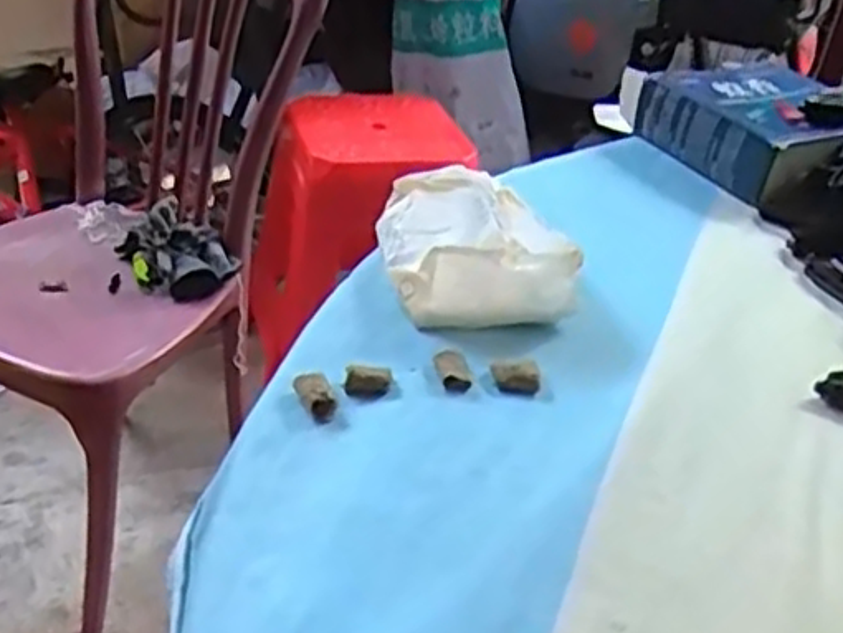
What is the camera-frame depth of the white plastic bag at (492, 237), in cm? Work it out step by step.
Opposite edges: (379, 249), (580, 249)
Real size parallel to the image plane: about 12.3 cm
Apparent size = 580 - 379 = 201 px
Focal length: about 980 px
Depth = focal length * real size / apparent size = 980 * 12.3 / 201 = 60.0 cm
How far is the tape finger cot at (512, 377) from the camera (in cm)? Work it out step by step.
Opposite edges: (492, 376), (540, 376)
Real size parallel to the image plane: about 2.5 cm
Apparent size = 540 - 492 = 48 px
Depth = focal length * real size / apparent size = 980 * 2.5 / 48 = 51.0 cm
